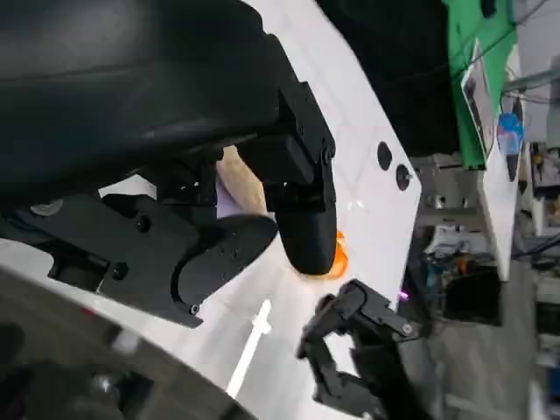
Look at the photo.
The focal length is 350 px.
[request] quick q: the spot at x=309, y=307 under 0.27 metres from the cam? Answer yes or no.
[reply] no
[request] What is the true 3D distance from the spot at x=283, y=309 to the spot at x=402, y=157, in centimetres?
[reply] 46.9 centimetres
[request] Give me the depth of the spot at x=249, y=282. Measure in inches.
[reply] 15.7 inches
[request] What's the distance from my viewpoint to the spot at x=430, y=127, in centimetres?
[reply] 97.1 centimetres
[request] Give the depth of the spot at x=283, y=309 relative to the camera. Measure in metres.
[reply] 0.438 metres
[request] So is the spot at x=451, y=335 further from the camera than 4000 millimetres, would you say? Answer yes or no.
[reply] no
